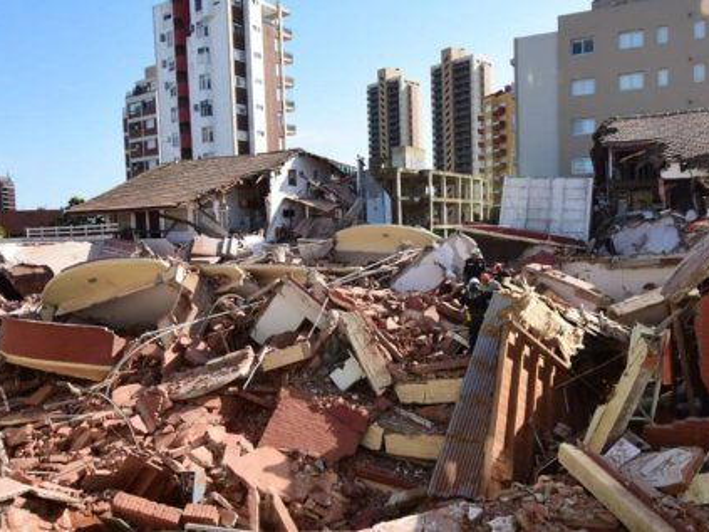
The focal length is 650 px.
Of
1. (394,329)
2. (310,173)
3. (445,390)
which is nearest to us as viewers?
(445,390)

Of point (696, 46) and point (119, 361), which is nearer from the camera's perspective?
point (119, 361)

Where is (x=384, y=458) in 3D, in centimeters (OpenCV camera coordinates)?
(37, 230, 770)

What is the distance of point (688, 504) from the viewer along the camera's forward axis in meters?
5.52

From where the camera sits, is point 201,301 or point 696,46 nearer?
point 201,301

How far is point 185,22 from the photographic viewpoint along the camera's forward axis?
53906 millimetres

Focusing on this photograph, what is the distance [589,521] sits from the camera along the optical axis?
535 centimetres

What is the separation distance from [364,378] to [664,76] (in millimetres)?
33151

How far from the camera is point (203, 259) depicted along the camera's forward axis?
764 inches

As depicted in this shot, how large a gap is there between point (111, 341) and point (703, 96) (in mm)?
34843

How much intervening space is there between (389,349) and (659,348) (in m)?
3.54

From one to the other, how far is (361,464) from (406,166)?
116 feet

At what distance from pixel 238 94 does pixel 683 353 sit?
50.0 metres

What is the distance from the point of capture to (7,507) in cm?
644

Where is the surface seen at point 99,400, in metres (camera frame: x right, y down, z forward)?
(-3.58, 1.89, 9.36)

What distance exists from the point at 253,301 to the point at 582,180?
48.2 ft

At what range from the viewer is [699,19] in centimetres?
3354

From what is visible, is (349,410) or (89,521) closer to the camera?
(89,521)

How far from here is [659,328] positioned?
7029mm

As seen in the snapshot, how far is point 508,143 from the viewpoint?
6518 cm

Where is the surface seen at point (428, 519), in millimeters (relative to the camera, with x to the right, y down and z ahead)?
(674, 2303, 5844)

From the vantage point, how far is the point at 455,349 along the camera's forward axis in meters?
9.06

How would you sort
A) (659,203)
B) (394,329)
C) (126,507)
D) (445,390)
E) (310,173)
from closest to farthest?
(126,507) → (445,390) → (394,329) → (659,203) → (310,173)
